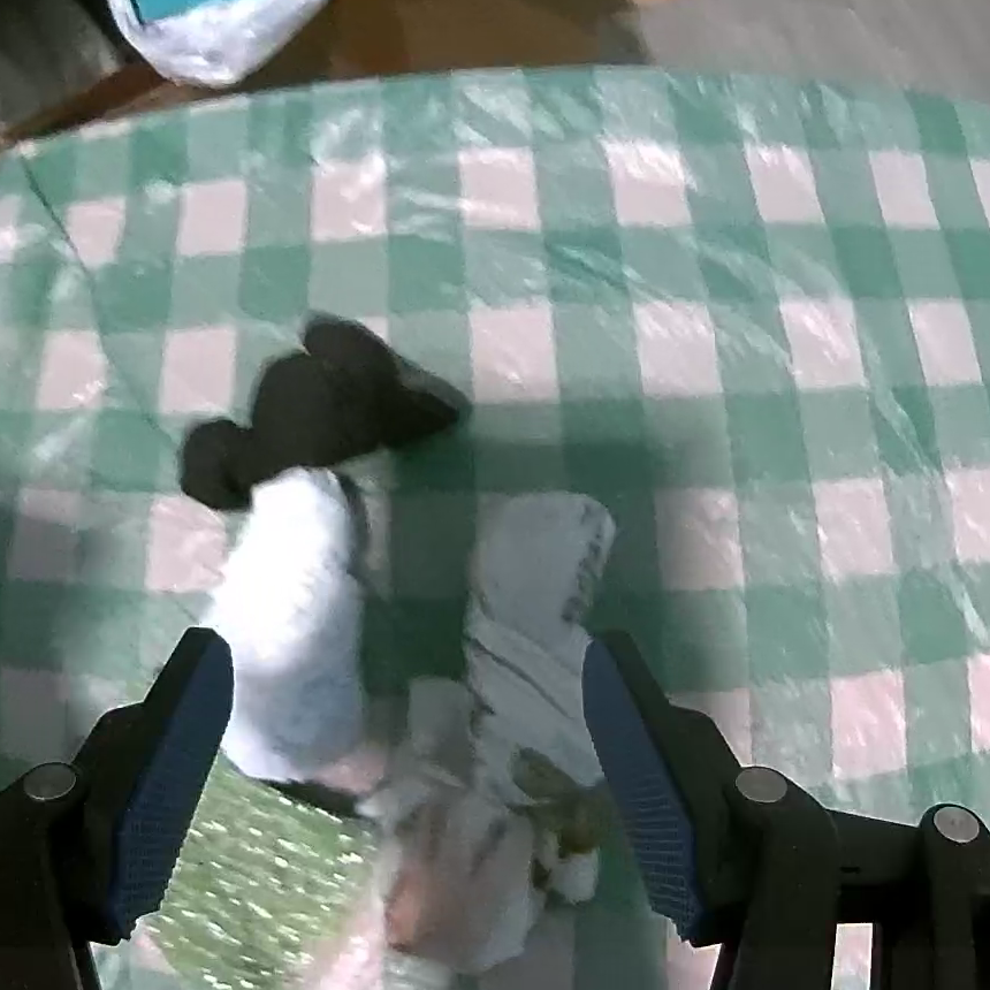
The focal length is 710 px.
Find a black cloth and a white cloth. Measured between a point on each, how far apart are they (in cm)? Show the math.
Black cloth: at (324, 413), depth ~ 21.7 cm
White cloth: at (301, 621), depth ~ 19.7 cm
Difference in the image plane ~ 6.0 cm
Depth difference = 21.7 - 19.7 = 2.0 cm
Total distance = sqrt(difference in the image plane**2 + depth difference**2) = sqrt(6.0**2 + 2.0**2) = 6.3 cm
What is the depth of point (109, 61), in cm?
70.0
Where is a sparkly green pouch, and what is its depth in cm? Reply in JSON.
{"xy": [254, 885], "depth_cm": 18.5}
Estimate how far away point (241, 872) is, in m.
0.187
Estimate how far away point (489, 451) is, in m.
0.243
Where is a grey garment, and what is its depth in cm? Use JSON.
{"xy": [531, 609], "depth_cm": 18.9}
